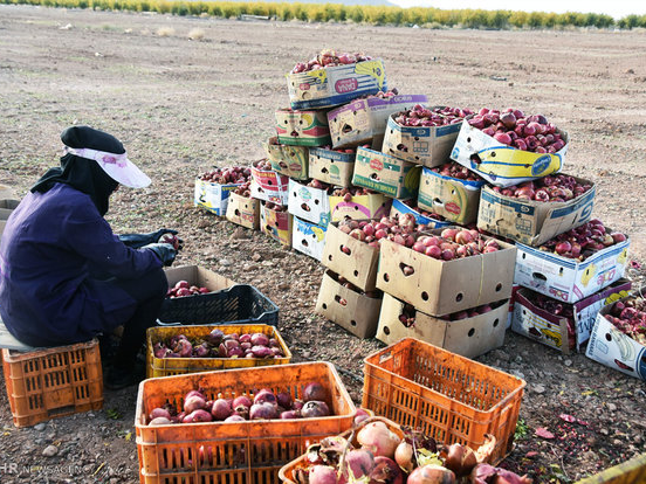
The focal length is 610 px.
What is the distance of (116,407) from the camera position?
4.25 m

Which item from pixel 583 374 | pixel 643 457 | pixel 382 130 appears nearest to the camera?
pixel 643 457

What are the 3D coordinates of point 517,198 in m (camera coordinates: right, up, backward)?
(1.61, 0.36, -5.06)

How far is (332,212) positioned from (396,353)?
278 centimetres

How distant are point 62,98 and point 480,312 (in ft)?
46.3

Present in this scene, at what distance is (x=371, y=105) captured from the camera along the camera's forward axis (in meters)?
6.25

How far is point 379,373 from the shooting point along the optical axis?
3.76 meters

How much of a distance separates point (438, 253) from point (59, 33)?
113 ft

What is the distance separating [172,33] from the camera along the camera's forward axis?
35.8 metres

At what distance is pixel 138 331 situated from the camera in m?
4.39

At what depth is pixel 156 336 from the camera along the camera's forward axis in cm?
434

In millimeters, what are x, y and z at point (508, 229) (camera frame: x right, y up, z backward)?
(1591, 105, -5233)

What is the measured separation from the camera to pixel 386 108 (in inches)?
251

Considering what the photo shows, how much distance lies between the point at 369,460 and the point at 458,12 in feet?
196

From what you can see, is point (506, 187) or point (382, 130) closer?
point (506, 187)

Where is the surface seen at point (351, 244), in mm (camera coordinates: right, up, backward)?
(247, -25, -5256)

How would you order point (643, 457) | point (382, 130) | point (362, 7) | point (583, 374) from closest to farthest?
point (643, 457) → point (583, 374) → point (382, 130) → point (362, 7)

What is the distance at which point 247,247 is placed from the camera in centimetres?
731

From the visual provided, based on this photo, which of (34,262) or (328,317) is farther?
(328,317)

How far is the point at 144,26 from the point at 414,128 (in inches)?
1623

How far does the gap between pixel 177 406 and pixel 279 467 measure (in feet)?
2.48

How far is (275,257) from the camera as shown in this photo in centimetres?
707

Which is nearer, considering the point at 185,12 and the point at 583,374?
the point at 583,374
